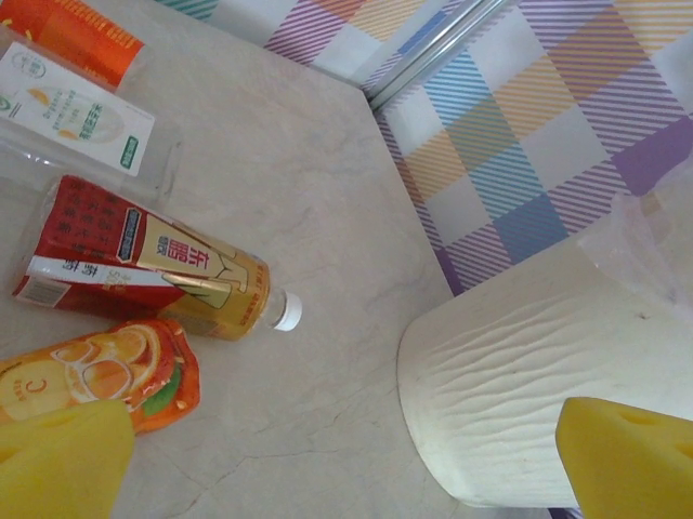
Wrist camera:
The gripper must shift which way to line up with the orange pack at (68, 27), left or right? left
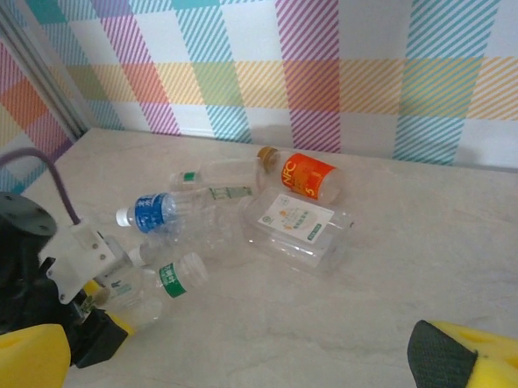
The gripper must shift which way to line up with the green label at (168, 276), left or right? left
